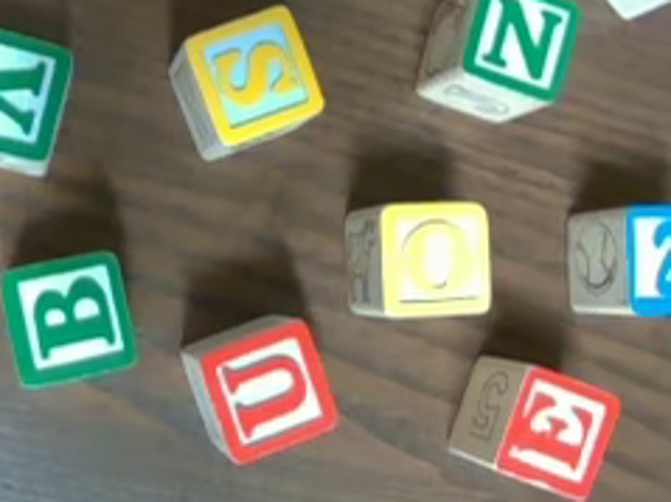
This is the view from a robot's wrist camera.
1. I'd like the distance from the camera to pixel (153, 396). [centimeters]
Estimated at 25.5 cm.
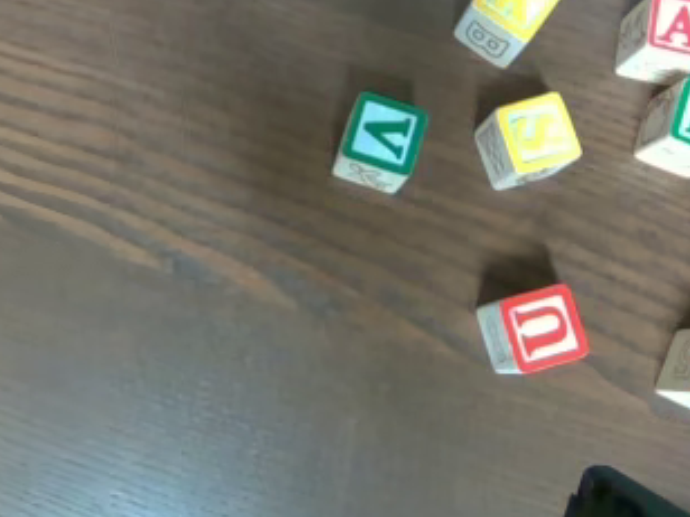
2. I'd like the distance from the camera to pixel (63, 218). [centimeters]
Estimated at 31.1 cm.
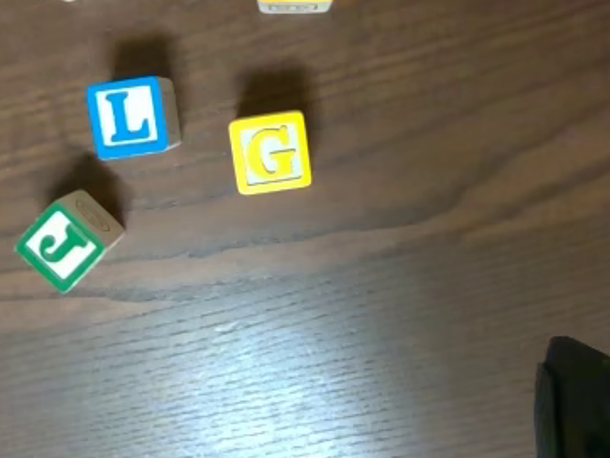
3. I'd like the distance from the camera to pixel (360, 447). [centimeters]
Estimated at 28.3 cm.
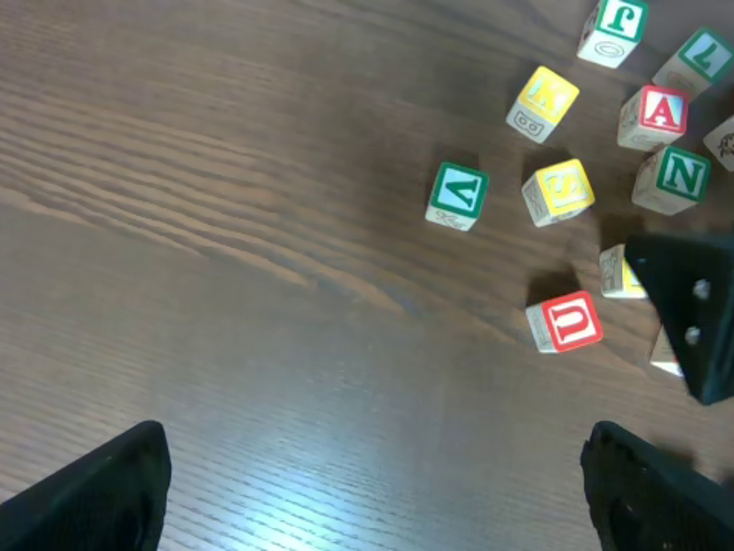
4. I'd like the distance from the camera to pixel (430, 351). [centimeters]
Estimated at 31.6 cm.
